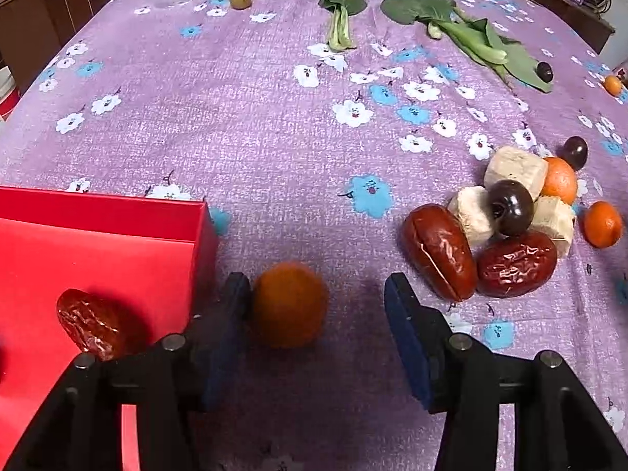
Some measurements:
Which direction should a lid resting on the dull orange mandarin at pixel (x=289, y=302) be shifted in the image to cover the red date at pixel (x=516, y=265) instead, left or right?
Right.
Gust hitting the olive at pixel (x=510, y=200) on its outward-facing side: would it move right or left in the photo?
Left.
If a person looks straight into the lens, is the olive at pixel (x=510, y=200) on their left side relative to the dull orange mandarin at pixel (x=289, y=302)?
Yes.
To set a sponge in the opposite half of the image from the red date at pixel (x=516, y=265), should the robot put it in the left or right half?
Left.
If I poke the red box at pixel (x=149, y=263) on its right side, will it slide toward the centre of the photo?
No.
